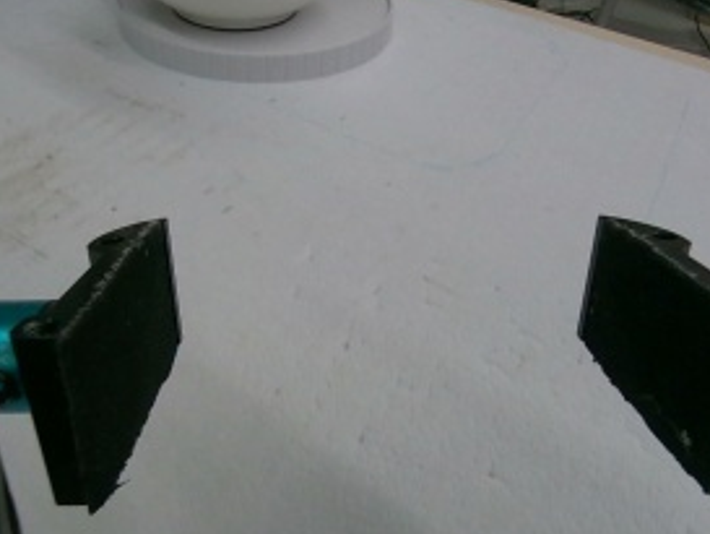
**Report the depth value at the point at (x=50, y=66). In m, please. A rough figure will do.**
Approx. 0.29 m

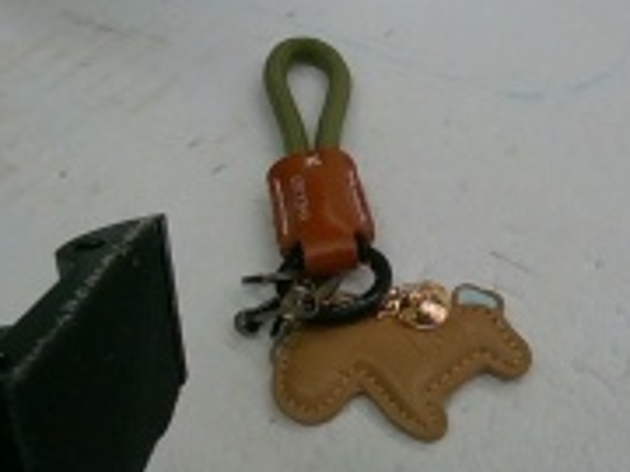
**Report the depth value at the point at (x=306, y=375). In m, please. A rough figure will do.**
Approx. 0.17 m

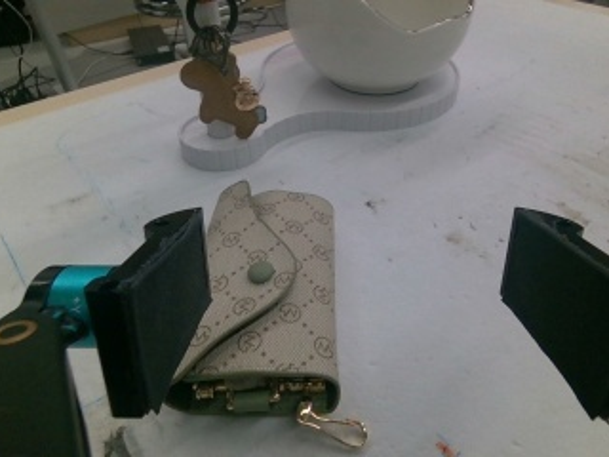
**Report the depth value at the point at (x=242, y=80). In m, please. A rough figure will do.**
Approx. 0.25 m

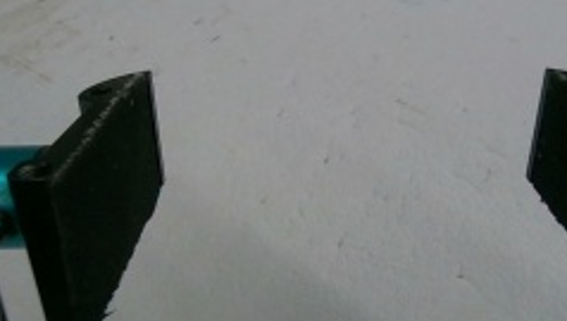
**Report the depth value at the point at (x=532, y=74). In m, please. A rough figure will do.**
Approx. 0.22 m

